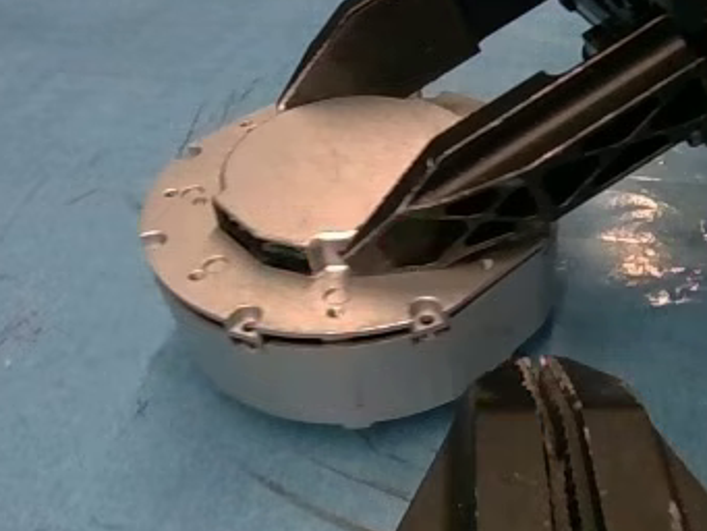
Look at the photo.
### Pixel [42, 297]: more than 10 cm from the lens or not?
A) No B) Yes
B

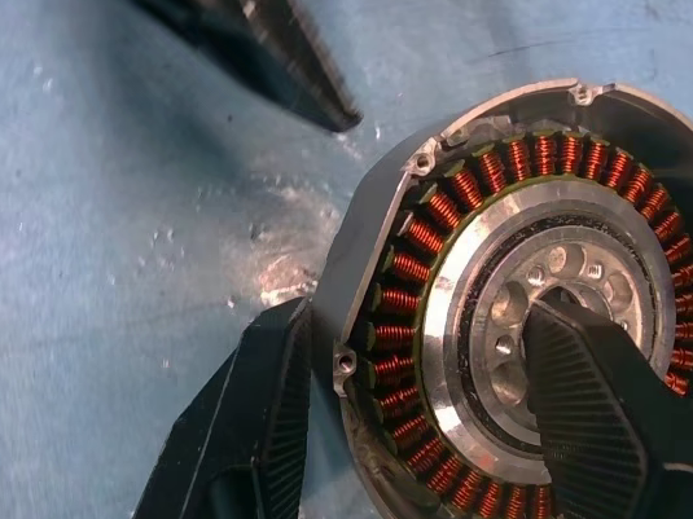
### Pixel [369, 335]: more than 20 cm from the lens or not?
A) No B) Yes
A

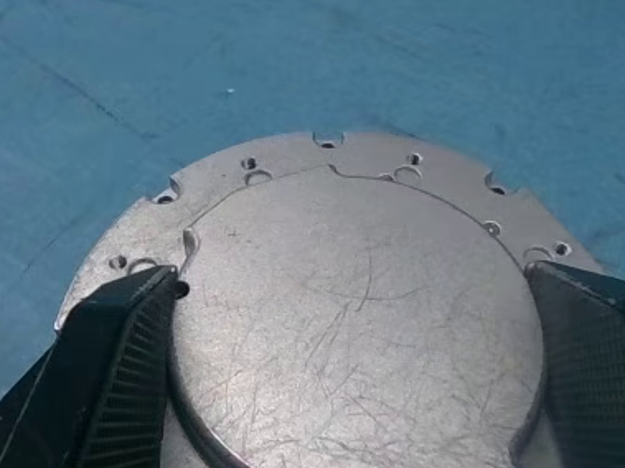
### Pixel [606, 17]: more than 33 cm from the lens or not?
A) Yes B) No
B

